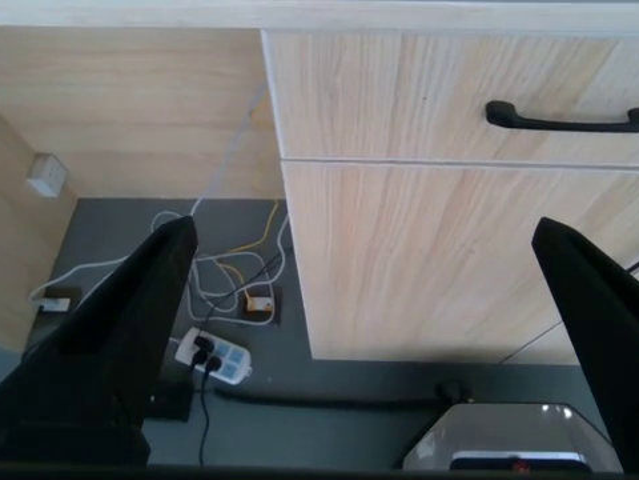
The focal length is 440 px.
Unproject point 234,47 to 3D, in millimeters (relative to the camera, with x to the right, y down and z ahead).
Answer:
(-150, -346, 808)

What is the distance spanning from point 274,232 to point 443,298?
23.73 inches

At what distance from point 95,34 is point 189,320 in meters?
0.624

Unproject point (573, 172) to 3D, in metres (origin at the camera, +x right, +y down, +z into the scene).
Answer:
(0.227, -0.060, 0.385)

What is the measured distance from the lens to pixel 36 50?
32.94 inches

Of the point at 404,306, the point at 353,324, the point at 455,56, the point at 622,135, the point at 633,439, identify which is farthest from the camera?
the point at 353,324

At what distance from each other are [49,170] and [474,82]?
108.0 centimetres

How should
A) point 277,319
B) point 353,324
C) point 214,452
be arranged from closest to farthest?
point 353,324 → point 214,452 → point 277,319

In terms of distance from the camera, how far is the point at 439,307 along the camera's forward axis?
0.682 metres

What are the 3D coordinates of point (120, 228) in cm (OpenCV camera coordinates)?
(-51.8, -2.9, 117.9)

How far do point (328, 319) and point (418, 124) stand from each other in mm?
463

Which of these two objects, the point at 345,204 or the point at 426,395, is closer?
the point at 345,204

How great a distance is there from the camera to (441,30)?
0.269m

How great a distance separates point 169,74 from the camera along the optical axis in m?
0.865

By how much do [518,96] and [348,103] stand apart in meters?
0.122

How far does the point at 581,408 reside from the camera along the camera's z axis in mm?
980

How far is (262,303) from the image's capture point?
1080mm

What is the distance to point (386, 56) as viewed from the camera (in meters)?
0.288

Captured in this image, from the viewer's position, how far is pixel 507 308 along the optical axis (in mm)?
682

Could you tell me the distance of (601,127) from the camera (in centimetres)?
31.3

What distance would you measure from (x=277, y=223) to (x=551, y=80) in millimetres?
924

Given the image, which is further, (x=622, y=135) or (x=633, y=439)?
(x=622, y=135)

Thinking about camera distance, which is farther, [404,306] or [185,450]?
[185,450]
